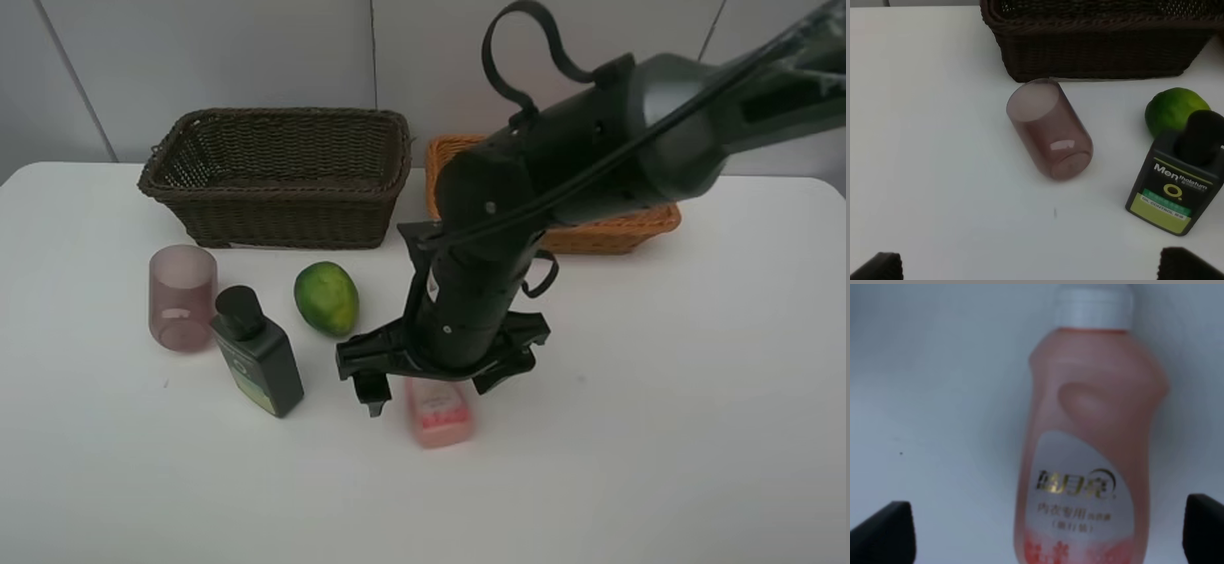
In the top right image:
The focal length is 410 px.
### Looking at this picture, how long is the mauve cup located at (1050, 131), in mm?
Based on the photo, the length of the mauve cup located at (1050, 131) is estimated at 113 mm.

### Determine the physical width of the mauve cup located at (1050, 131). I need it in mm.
To fit around the mauve cup located at (1050, 131), the fingers should spread 61 mm.

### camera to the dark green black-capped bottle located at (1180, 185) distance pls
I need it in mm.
The z-distance from the camera to the dark green black-capped bottle located at (1180, 185) is 343 mm.

